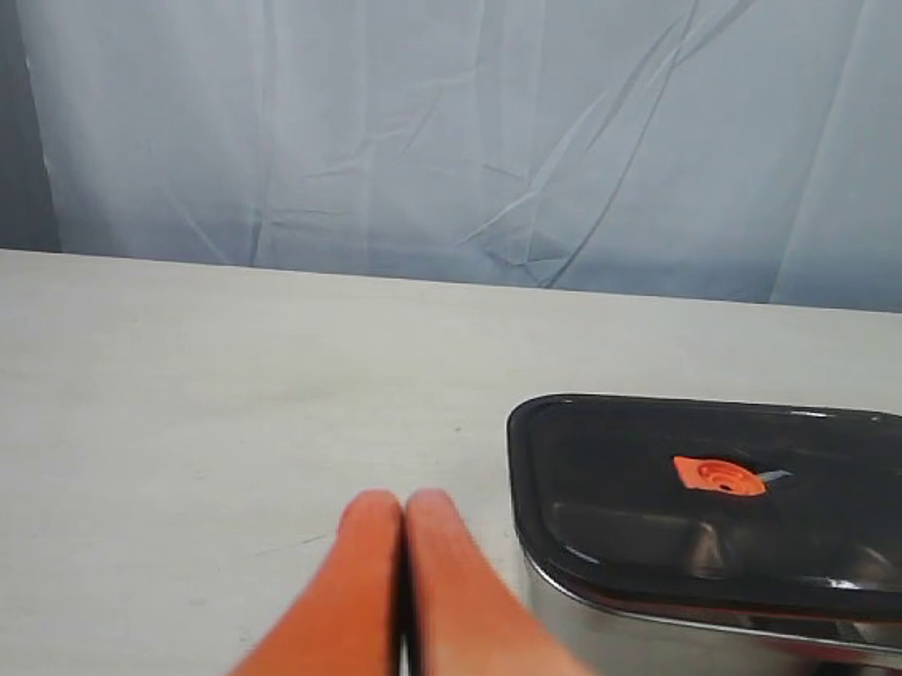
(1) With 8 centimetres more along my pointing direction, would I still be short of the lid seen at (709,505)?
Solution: Yep
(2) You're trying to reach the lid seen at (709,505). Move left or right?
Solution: right
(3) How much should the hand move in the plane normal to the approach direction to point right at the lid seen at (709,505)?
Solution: Right by 13.0 centimetres and down by 10.6 centimetres
